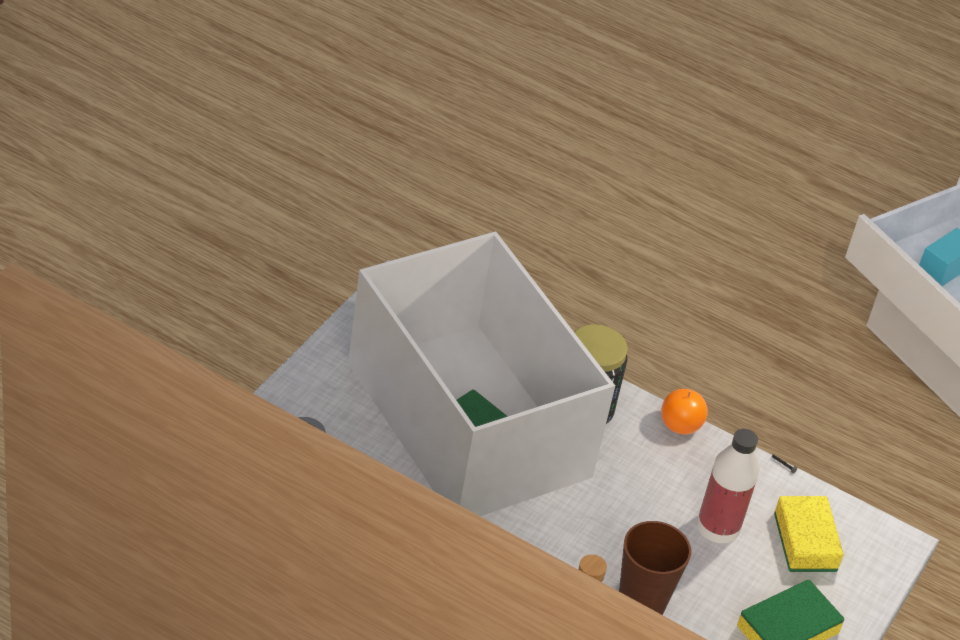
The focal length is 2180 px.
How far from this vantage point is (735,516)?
106.50 inches

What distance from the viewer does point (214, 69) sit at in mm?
4324

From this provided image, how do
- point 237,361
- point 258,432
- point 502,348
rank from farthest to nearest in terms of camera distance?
point 237,361
point 502,348
point 258,432

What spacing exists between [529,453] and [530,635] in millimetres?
676

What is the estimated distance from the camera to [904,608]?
3553 millimetres

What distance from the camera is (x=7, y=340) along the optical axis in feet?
7.190

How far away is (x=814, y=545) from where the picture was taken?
2.710 m

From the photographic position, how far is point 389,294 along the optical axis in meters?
2.818

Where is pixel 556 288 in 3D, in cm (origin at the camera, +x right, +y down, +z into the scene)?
(14.0, -5.8, 399.5)

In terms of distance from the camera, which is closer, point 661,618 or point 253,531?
point 661,618

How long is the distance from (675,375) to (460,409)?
51.71 inches

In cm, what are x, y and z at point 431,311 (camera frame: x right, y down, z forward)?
(-6.4, -1.1, 288.5)

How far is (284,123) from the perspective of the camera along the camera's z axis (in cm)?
423.3

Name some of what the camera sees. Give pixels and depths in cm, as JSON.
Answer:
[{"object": "bottle", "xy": [730, 489], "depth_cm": 267.0}]

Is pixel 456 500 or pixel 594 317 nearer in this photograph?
pixel 456 500

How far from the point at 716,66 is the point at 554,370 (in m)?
1.887

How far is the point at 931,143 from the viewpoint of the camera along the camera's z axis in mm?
4447

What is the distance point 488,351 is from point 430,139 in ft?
4.557
